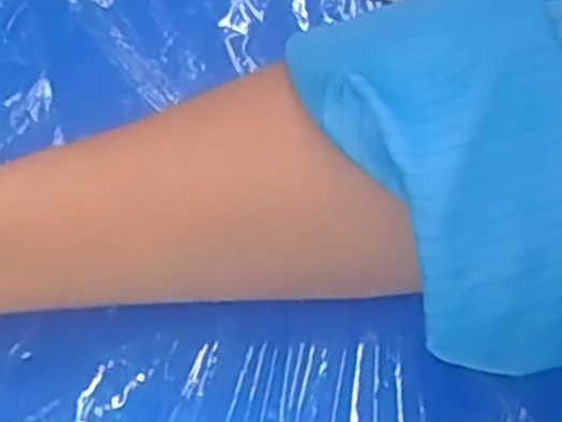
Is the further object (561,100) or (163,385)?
(163,385)

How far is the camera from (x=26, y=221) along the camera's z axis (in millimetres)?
254

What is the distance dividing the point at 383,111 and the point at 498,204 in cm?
3.8

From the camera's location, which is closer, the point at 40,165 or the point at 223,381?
the point at 40,165

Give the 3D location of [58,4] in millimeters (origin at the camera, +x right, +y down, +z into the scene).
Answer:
(-89, -83, 355)

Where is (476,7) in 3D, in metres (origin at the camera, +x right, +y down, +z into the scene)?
(0.057, -0.059, 0.244)

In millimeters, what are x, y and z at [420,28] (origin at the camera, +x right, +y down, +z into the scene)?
(40, -53, 245)

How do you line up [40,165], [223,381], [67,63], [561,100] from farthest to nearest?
[67,63] → [223,381] → [40,165] → [561,100]

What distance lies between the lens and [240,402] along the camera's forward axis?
283 millimetres

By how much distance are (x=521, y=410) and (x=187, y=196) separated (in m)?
0.123

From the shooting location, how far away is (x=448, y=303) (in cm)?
22.2

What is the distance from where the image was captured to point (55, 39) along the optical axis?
350 mm

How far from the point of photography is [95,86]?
1.119 feet

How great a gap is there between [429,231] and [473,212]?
1.3cm

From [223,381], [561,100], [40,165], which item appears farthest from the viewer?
[223,381]

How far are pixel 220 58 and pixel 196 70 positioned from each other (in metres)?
0.011

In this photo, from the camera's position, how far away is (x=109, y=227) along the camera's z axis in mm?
255

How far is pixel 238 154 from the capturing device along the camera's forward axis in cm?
24.6

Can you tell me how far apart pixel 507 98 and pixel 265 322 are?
0.110 m

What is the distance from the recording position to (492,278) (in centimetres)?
22.2

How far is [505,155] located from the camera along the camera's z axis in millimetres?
222

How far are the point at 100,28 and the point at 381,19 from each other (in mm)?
142
